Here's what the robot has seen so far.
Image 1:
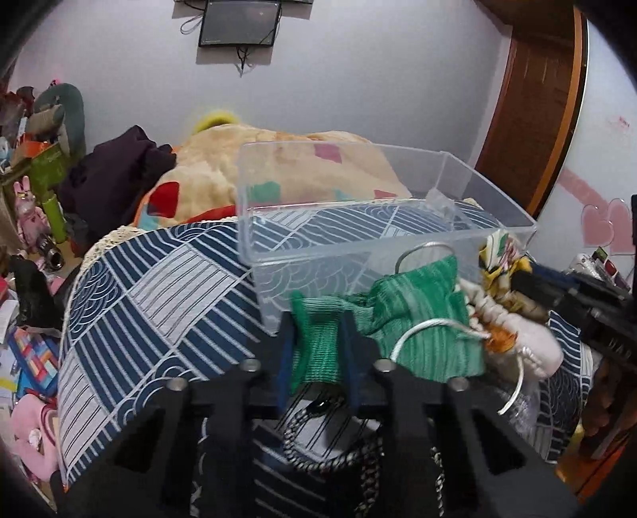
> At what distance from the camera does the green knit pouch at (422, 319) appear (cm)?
10 cm.
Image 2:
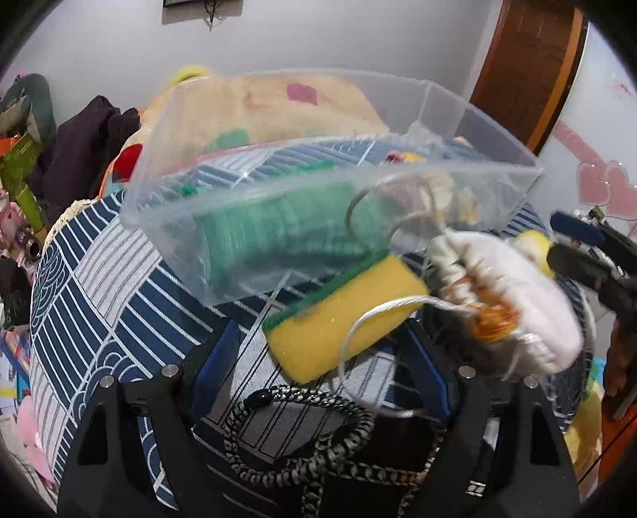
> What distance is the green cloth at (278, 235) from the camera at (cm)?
About 9 cm.
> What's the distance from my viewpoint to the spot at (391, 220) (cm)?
About 11 cm.
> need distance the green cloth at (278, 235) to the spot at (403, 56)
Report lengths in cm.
It comes to 183 cm.
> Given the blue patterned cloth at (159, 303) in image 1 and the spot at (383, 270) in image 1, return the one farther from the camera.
The blue patterned cloth at (159, 303) in image 1.
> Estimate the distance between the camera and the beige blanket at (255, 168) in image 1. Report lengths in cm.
About 22 cm.
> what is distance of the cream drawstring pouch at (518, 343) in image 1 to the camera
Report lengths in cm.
I'd estimate 9 cm.
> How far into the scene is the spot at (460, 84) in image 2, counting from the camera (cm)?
I'd estimate 143 cm.
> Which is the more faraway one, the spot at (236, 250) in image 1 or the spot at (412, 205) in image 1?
The farther one is the spot at (412, 205) in image 1.
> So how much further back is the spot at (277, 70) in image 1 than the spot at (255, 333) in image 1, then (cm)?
89 cm behind.
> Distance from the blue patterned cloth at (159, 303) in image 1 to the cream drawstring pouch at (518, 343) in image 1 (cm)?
Close to 23 cm.
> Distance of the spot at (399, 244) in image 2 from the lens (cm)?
13 cm from the camera.
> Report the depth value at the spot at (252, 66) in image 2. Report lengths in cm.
Around 100 cm.
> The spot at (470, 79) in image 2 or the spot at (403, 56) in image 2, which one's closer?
The spot at (403, 56) in image 2 is nearer.
